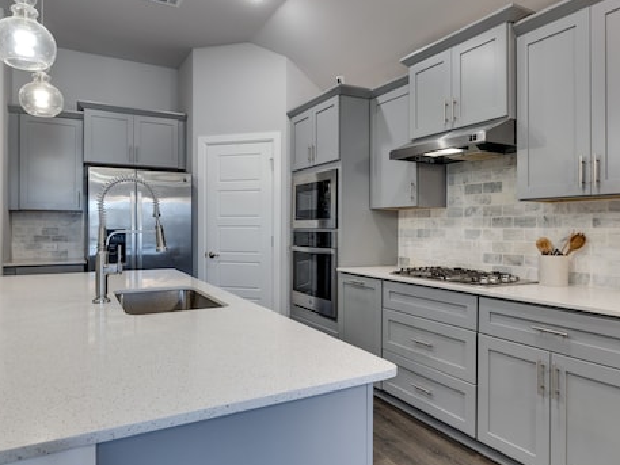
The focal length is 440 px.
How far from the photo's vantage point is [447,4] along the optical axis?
2796 millimetres

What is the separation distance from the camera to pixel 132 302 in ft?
7.32

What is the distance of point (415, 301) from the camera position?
271cm

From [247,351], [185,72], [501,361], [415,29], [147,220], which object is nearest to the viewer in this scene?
[247,351]

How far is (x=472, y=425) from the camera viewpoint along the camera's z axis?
91.4 inches

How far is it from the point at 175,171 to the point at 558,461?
13.0ft

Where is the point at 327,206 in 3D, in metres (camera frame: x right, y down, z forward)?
(0.15, -0.21, 3.60)

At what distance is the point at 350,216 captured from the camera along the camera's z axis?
11.4 ft

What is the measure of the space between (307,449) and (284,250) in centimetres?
328

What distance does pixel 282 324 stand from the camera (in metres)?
1.45

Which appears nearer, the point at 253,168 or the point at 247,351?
the point at 247,351

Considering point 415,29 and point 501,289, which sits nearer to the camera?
point 501,289

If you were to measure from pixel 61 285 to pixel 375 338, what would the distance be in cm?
198

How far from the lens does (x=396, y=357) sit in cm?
288

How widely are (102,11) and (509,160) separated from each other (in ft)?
11.3

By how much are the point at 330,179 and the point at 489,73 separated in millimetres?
1470

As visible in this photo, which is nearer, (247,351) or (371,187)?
(247,351)

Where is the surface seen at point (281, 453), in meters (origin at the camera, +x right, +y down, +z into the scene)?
(-0.06, 0.47, 0.92)

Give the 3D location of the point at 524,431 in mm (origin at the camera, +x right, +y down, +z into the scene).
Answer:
(1011, 941, 2061)

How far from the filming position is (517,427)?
6.86 ft

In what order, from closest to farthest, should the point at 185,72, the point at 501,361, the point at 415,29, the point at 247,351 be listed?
the point at 247,351, the point at 501,361, the point at 415,29, the point at 185,72

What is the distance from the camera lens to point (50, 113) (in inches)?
102

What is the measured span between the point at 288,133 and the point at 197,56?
1221 millimetres
